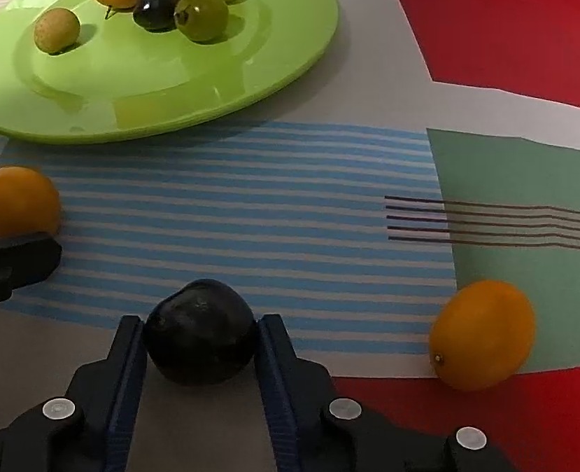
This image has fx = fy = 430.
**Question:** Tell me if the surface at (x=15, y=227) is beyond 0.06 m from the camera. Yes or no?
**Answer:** yes

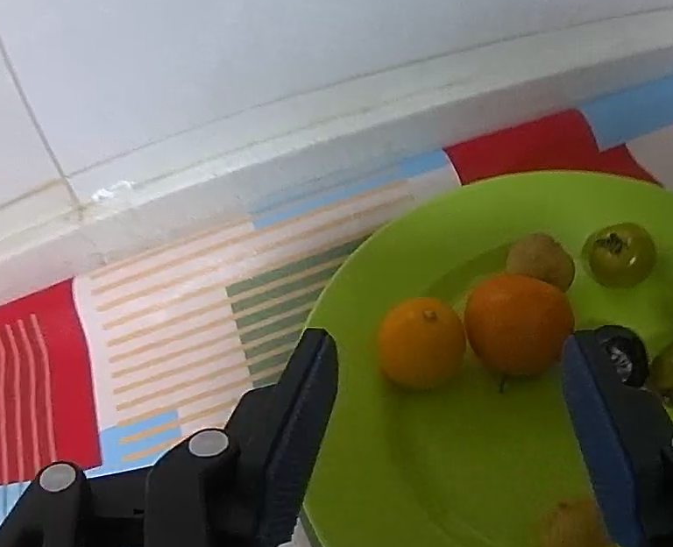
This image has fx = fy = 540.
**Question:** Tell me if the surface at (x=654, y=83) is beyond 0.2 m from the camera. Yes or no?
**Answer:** yes

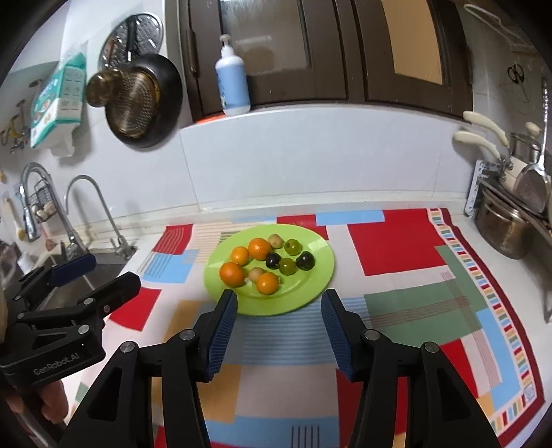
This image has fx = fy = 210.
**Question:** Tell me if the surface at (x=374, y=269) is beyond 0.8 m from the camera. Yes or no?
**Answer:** no

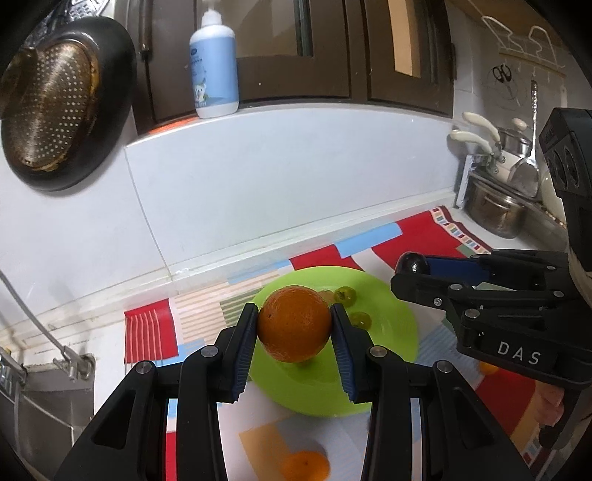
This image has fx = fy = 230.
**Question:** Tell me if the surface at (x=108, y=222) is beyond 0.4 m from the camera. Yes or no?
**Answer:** no

